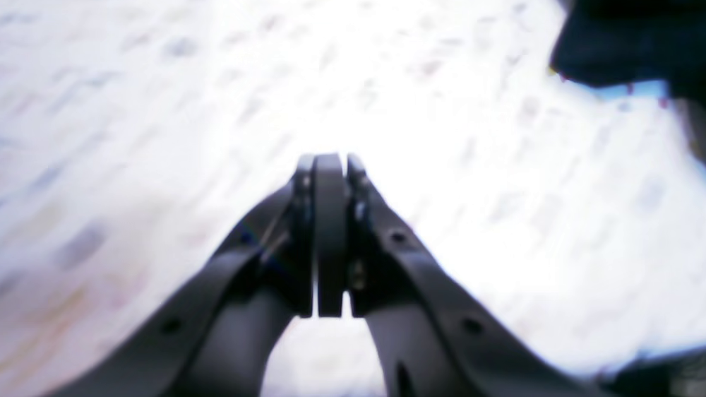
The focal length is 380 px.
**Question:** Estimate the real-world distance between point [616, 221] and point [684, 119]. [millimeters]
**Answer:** Somewhere around 93 millimeters.

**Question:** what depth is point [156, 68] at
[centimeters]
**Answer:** That's 20.8 centimeters.

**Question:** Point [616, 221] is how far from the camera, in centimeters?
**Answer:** The depth is 23.1 centimeters.

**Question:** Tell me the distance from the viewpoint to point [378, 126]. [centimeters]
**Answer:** 22.2 centimeters.

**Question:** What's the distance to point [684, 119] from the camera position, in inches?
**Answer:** I'd estimate 10.2 inches.

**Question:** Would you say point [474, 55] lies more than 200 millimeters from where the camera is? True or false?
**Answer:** true

